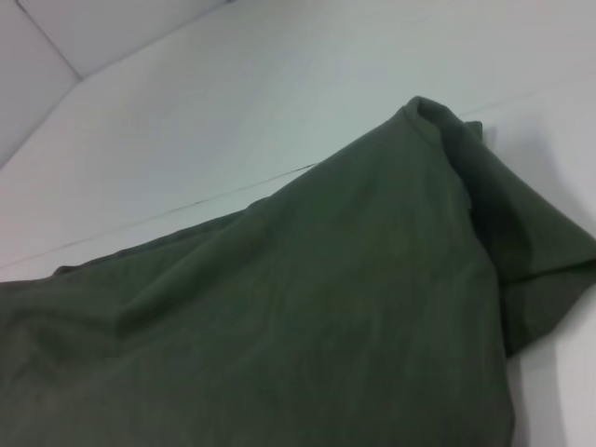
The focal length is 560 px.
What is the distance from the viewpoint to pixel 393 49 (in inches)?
20.41

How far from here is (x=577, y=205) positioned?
0.911ft

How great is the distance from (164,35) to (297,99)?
0.621m

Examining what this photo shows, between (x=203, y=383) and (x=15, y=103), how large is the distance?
936 mm

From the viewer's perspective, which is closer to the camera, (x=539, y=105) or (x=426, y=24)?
(x=539, y=105)

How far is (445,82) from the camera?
42.7 centimetres

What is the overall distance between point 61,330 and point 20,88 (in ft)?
2.591

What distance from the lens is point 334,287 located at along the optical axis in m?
0.314

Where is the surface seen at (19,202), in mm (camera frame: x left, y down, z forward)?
(398, -34, 798)

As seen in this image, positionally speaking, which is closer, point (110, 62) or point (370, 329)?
point (370, 329)

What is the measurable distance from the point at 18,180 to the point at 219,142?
473 millimetres

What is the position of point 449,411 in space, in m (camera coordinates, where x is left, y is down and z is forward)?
(-0.058, 0.074, 0.228)

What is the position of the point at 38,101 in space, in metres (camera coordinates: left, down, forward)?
(0.511, -0.243, 1.101)

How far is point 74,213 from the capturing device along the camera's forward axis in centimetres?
64.7

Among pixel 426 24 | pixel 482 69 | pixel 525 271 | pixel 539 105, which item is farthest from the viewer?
pixel 426 24

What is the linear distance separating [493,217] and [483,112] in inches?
4.53

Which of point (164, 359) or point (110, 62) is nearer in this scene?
point (164, 359)

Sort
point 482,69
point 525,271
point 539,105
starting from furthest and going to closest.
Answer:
point 482,69 → point 539,105 → point 525,271

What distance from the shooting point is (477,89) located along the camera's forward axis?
397 mm

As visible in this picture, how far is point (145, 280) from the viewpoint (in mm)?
441

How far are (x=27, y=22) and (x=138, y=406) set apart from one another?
1.004 m

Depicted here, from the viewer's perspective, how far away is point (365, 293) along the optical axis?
0.979ft

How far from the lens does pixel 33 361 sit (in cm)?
43.6
